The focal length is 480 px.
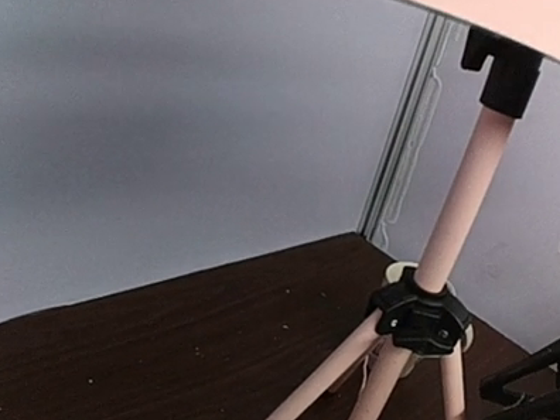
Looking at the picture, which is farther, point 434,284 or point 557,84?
point 557,84

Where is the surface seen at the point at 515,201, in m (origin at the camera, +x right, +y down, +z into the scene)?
(0.406, -0.017, 0.753)

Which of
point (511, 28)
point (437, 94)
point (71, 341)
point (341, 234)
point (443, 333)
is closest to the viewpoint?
point (511, 28)

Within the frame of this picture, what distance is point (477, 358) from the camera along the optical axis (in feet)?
2.18

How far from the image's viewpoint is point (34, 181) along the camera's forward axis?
19.56 inches

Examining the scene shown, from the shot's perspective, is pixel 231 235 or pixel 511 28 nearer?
pixel 511 28

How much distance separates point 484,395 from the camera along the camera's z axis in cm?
29.1

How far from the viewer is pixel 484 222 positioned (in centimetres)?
80.3

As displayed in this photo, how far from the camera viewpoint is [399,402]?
556mm

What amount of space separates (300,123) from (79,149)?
343 millimetres

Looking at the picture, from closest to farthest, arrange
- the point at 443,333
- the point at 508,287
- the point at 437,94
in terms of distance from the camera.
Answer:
the point at 443,333
the point at 508,287
the point at 437,94

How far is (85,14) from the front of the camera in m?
0.45

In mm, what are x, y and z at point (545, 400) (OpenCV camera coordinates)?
(149, 109, 226)

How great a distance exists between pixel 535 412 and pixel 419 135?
2.356 ft

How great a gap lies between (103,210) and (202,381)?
242mm

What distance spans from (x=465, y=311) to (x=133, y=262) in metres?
0.49

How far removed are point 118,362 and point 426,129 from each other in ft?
2.22

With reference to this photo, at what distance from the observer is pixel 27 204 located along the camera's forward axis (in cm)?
50.2

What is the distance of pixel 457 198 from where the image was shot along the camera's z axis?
23.8 cm

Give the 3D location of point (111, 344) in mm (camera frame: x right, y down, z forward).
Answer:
(-211, 161, 548)

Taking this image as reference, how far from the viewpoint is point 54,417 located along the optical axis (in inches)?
17.01

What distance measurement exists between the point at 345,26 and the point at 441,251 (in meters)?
0.54

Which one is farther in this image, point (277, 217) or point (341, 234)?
point (341, 234)
